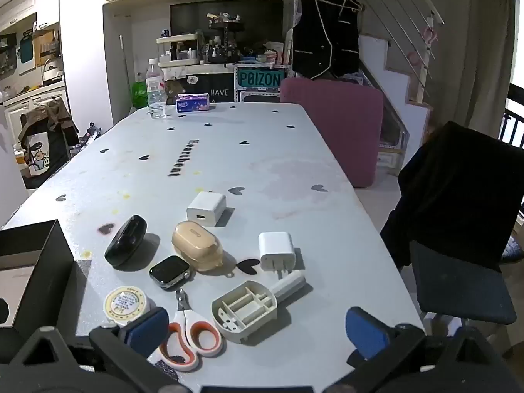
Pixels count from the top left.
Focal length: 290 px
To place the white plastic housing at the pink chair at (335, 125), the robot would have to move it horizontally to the right in the image.
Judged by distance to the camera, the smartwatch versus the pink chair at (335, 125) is closer.
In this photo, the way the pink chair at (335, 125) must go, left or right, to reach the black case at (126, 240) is left.
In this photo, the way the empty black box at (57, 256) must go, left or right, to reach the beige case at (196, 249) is right.
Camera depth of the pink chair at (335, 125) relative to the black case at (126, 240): farther.
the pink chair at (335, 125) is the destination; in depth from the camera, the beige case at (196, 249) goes farther
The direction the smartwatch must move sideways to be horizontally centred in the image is right.
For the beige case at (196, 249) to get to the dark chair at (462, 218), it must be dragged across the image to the right.
